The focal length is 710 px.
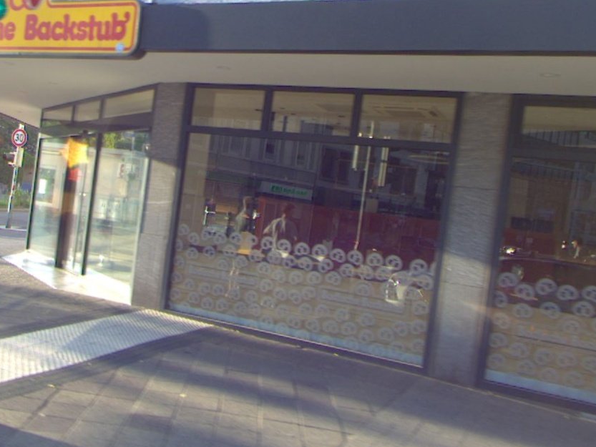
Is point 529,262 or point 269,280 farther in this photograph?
point 529,262

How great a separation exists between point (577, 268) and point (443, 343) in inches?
411

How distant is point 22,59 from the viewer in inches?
304

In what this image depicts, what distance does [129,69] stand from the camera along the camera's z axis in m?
7.84

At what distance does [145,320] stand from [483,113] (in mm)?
4057

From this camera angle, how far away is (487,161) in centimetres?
711

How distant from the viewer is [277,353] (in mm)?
7134

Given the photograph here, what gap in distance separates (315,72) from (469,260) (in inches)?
90.0

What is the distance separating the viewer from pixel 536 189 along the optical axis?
16139 millimetres

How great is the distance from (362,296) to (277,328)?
1.02 m

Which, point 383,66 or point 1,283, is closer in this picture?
point 383,66

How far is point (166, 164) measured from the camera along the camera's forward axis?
8.36 metres

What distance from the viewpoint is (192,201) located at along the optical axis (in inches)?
342

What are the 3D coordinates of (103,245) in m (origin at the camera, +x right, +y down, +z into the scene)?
(-3.51, 0.39, 12.38)

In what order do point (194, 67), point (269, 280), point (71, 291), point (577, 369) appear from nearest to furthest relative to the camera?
point (577, 369) → point (194, 67) → point (269, 280) → point (71, 291)

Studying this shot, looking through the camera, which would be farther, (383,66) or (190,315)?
(190,315)

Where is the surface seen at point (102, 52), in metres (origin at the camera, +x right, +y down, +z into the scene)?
(-1.90, -1.61, 6.66)

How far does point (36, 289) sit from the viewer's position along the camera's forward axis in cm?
861

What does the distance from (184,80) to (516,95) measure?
3.56 meters

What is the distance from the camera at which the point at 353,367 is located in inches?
280

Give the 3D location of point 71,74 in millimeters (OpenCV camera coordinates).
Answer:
(-2829, -1803, 8487)

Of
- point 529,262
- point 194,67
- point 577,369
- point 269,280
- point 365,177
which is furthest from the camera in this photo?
point 365,177

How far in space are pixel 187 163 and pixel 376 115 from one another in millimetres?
3957
